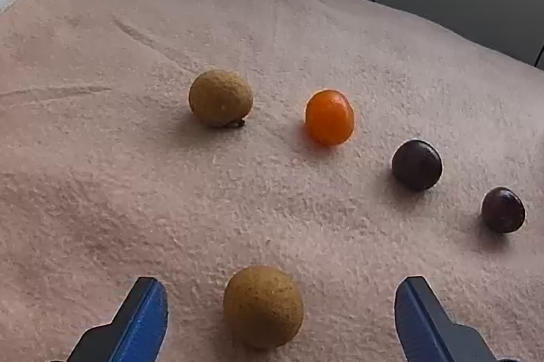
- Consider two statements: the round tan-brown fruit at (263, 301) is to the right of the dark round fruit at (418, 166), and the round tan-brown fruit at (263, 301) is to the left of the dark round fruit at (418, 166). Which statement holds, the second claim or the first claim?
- The second claim.
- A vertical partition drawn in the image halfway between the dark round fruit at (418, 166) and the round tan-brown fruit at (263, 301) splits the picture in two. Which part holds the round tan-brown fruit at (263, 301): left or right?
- Left.
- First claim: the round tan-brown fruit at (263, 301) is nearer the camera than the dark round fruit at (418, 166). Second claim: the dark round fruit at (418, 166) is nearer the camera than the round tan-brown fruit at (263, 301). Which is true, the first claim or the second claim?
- The first claim.
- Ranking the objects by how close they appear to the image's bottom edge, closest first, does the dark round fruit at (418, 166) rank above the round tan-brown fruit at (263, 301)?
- No.
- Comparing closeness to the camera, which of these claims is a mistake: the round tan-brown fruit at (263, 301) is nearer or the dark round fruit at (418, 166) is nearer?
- The dark round fruit is nearer.
